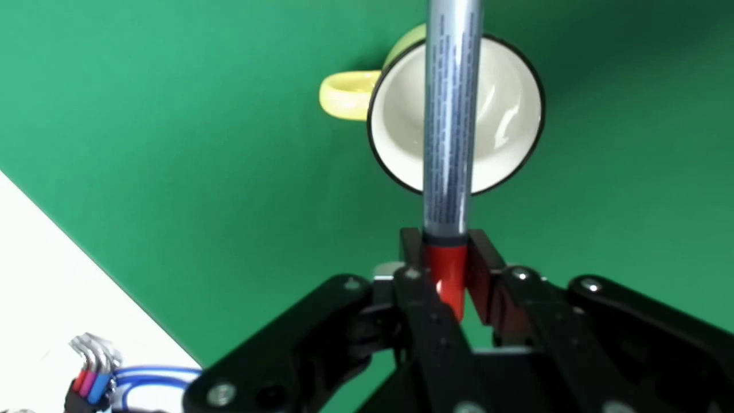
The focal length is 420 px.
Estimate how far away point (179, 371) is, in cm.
51.7
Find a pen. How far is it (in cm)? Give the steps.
Location: (449, 160)
Edge pixels: (423, 158), (472, 161)
Span in pixels = sqrt((472 - 423)^2 + (161 - 158)^2) = 49 px
Actual span: about 1.7 cm
Depth = focal length * actual span / span in pixels = 420 * 1.7 / 49 = 14.6 cm
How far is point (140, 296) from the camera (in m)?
0.450
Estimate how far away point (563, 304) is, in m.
0.105
